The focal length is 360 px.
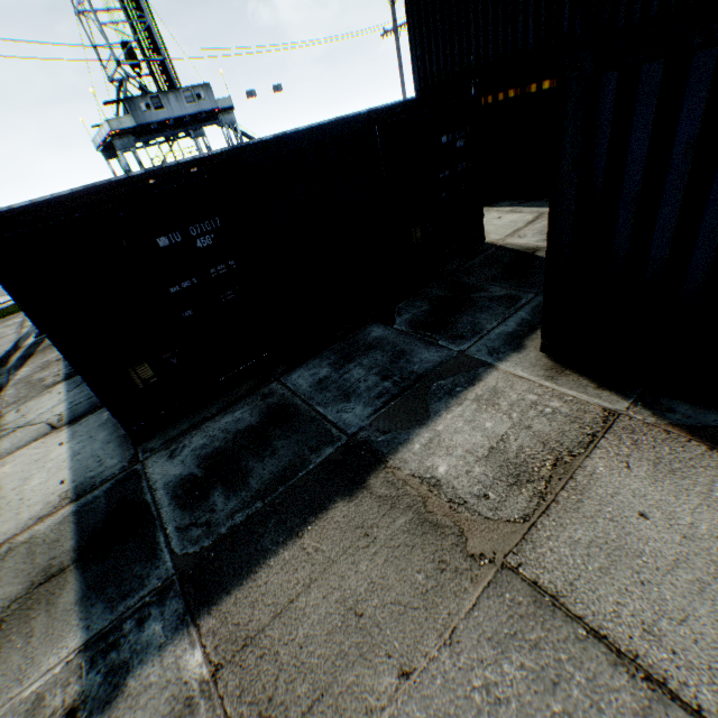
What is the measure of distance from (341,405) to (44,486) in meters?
4.03

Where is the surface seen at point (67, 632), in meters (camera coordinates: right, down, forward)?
(-2.47, 2.32, 3.05)

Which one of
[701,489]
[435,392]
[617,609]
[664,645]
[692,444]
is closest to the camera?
[664,645]

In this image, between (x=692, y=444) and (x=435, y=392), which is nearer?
(x=692, y=444)

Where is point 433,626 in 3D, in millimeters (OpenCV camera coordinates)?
(518, 1857, 2492)

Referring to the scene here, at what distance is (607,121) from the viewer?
118 inches

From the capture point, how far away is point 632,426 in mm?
3426

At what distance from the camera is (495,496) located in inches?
125

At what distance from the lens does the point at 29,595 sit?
342cm

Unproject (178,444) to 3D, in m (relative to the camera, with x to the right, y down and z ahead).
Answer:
(-2.39, 1.14, 4.76)

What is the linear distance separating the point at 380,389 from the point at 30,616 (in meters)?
4.06

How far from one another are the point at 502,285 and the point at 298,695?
6059 mm

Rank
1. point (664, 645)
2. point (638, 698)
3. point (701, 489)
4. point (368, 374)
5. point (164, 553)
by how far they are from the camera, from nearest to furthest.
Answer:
point (638, 698) < point (664, 645) < point (701, 489) < point (164, 553) < point (368, 374)

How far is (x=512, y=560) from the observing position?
2.72 m

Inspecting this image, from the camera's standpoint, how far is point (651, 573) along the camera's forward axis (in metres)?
2.46

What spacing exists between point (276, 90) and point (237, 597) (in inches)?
1606

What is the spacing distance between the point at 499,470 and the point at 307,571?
193 cm

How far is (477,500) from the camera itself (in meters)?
3.17

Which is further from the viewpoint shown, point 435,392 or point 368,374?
point 368,374

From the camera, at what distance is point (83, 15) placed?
3091cm

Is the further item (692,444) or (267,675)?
(692,444)

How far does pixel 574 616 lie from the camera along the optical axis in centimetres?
236

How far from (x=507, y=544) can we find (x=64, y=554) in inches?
171
